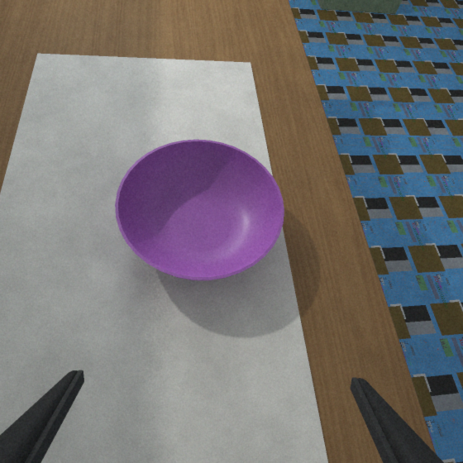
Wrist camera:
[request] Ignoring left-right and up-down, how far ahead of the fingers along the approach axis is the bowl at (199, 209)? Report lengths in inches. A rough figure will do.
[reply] About 12 in, forward only.
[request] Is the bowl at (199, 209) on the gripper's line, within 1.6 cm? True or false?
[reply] False.
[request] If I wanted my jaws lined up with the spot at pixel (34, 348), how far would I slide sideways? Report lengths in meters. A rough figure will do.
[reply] Roughly 0.18 m to the left for the spot at pixel (34, 348).
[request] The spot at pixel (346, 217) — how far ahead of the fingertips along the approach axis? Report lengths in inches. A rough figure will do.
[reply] That'd be 13 in.
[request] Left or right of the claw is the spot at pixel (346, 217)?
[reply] Pretty sure it's right.
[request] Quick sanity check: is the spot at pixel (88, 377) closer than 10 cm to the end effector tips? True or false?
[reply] False.
